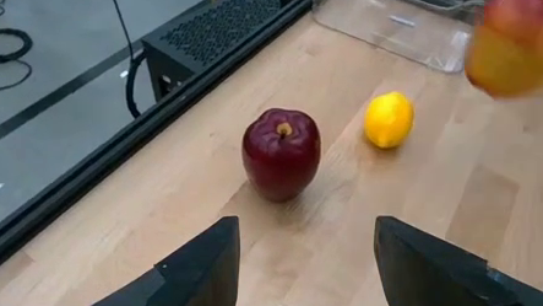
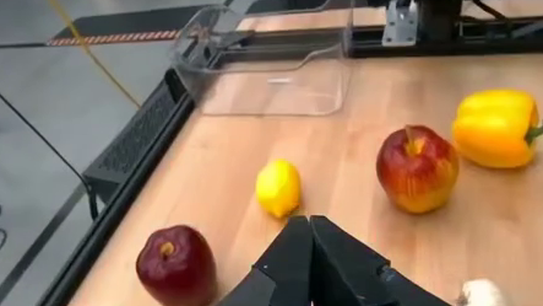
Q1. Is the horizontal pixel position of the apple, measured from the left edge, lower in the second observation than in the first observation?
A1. No.

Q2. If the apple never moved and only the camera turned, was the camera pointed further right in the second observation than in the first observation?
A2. No.

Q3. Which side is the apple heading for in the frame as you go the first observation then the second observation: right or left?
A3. Right.

